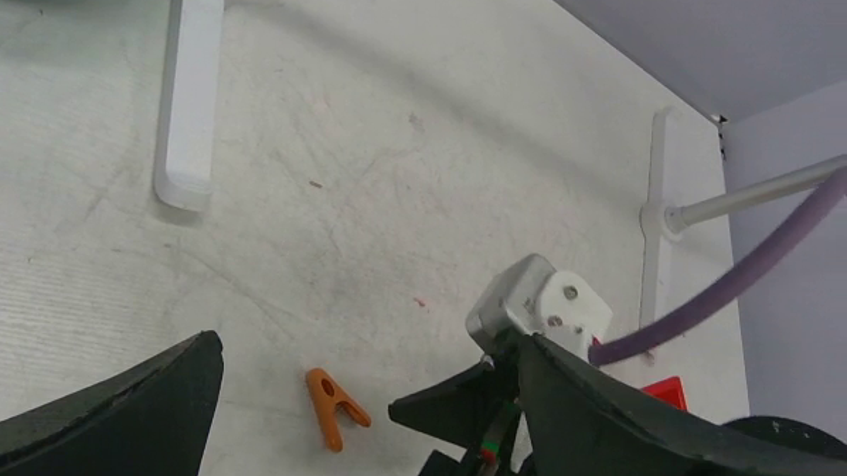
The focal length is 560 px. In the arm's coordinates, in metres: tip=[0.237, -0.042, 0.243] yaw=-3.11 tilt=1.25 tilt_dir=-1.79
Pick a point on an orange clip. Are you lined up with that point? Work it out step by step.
Orange clip: pixel (329, 397)
Going straight down, the gripper lands at: (156, 392)
Offset right in the picture ≈ 0.110 m
Offset up in the picture ≈ 0.003 m
Picture right, in the arm's axes = (cos(yaw), sin(yaw)) = (cos(-3.11), sin(-3.11)) = (-1.000, -0.032)
Picture up, in the arm's axes = (-sin(yaw), cos(yaw)) = (0.032, -1.000)
Move = offset right × picture right + offset up × picture up = 0.110 × (-1.000, -0.032) + 0.003 × (0.032, -1.000) = (-0.110, -0.007) m
New position = tip + move = (0.237, -0.042) + (-0.110, -0.007) = (0.127, -0.049) m
Length of the move = √((-0.110)² + (-0.007)²) = 0.110 m
Lined up (within 0.02 m)? 0.110 ≥ 0.02, so no
